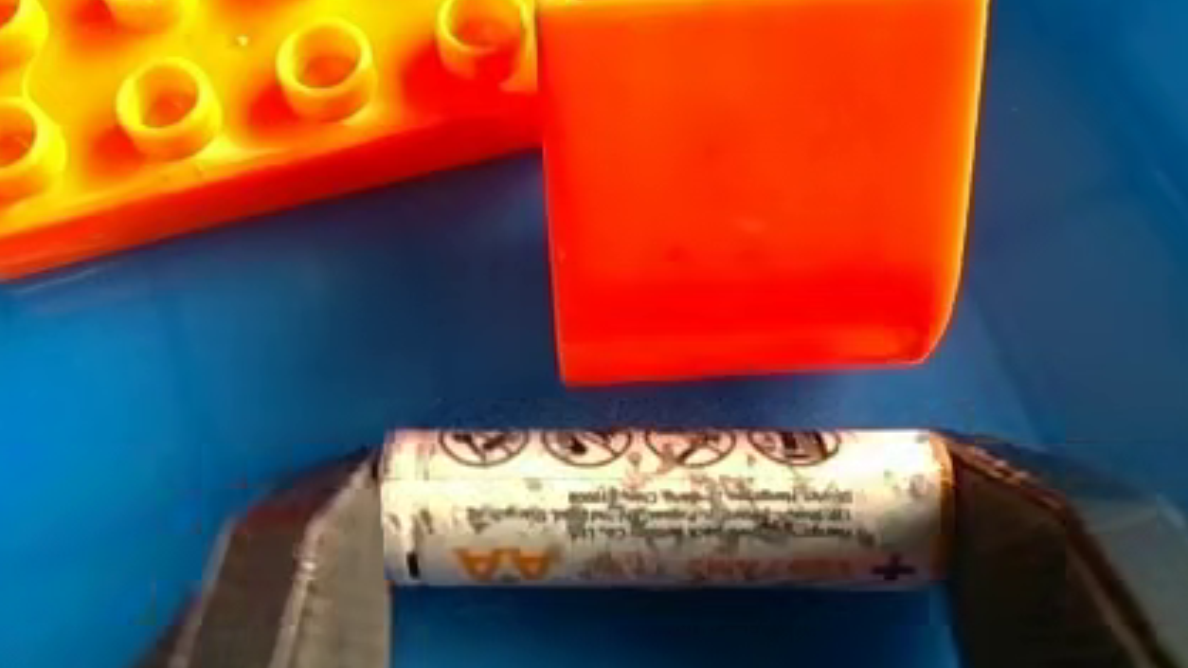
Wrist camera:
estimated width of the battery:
1.3 cm
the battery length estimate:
4.6 cm
